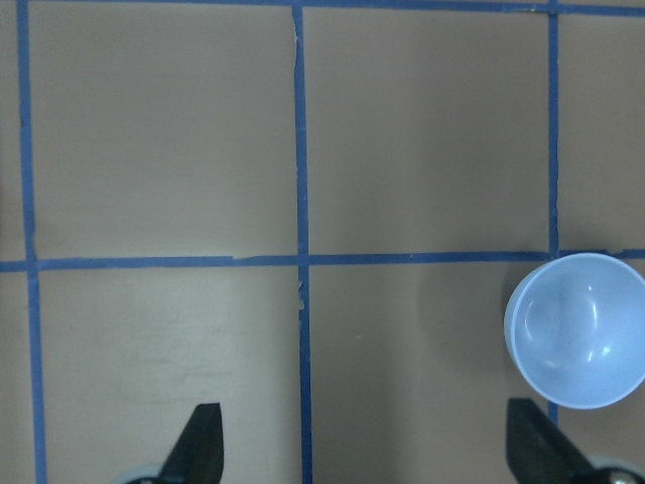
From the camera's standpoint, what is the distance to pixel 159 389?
433 mm

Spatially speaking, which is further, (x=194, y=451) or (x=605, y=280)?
(x=605, y=280)

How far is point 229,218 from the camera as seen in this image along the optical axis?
432mm

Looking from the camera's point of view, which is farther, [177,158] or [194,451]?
[177,158]

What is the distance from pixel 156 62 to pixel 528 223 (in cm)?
38.2

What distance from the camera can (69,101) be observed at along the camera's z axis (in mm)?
419

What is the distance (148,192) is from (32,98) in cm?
13.1

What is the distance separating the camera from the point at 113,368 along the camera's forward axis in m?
0.430

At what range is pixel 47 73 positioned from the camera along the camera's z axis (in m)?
0.417

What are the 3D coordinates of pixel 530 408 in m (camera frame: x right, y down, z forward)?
(0.059, 0.049, 0.136)

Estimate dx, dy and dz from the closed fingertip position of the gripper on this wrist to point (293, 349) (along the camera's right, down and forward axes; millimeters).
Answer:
(-43, 44, 280)

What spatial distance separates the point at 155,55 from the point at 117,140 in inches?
3.32

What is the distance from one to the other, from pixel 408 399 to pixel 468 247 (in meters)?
0.159

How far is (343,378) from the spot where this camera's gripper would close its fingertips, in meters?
0.298

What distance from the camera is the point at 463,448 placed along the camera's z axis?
46.0 cm

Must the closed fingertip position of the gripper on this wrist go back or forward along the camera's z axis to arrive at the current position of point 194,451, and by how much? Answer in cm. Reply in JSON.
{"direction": "back", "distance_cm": 4.3}

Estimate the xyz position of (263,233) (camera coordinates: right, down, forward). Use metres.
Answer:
(-0.059, -0.007, 0.434)

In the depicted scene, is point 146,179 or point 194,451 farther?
point 146,179

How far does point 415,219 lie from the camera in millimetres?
448

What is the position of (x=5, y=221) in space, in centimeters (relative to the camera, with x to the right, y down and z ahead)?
(-28.8, -1.8, 41.6)

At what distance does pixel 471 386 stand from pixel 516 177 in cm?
20.9

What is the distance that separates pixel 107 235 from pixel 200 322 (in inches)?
4.55

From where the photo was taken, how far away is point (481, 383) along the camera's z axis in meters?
0.460

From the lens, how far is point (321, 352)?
0.445 m

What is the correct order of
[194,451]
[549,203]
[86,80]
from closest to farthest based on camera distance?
[194,451], [86,80], [549,203]

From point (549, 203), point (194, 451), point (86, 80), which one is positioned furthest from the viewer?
point (549, 203)

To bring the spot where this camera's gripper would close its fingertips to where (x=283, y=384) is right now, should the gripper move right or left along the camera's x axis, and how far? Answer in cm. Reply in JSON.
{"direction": "left", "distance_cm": 5.3}
